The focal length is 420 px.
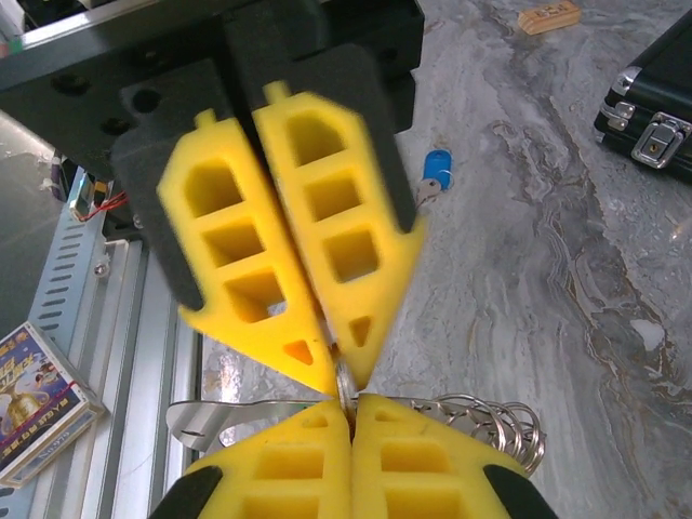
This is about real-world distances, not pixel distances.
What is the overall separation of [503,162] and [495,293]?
133mm

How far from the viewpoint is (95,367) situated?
290 millimetres

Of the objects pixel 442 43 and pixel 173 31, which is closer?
pixel 173 31

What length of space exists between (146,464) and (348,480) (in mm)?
244

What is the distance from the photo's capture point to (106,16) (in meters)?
0.09

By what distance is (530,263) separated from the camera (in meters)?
0.31

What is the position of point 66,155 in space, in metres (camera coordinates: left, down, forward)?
(0.070, -0.026, 0.104)

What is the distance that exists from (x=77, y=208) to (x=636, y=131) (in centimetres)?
45.5

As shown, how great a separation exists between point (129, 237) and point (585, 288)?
13.95 inches

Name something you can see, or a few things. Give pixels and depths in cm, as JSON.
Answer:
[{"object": "blue key", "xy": [436, 169], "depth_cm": 36.1}, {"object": "black case", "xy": [649, 97], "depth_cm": 30.6}]

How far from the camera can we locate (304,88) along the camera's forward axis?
0.08 m

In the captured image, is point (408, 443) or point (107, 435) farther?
point (107, 435)

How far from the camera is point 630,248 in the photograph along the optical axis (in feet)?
1.00

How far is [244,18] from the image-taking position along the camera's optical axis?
85 millimetres

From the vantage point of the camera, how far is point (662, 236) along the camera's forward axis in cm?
30.9

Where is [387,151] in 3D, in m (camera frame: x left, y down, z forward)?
(-0.008, -0.022, 0.085)

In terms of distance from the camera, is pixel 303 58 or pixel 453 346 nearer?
pixel 303 58

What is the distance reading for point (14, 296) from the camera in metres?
0.33
